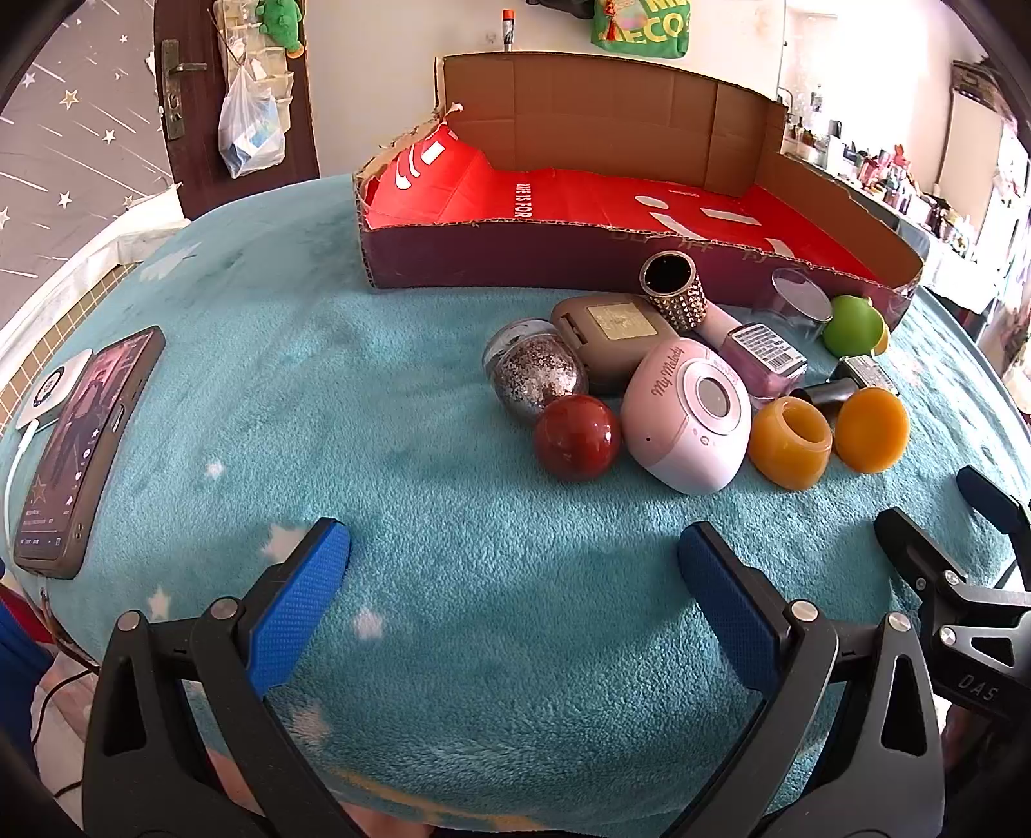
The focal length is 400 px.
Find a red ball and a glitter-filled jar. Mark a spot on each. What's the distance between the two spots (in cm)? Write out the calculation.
Red ball: pixel (578, 438), depth: about 11.0 cm
Glitter-filled jar: pixel (531, 368), depth: about 12.6 cm
Gap in the image plane: about 2.4 cm
Depth gap = 12.6 - 11.0 = 1.6 cm
Straight-line distance = sqrt(gap in the image plane^2 + depth gap^2) = sqrt(2.4^2 + 1.6^2) = 2.9 cm
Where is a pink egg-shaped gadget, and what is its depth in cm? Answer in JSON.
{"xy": [685, 417], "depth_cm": 10.8}
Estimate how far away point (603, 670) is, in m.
0.08
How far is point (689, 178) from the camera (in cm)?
35.4
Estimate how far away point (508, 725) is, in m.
0.07
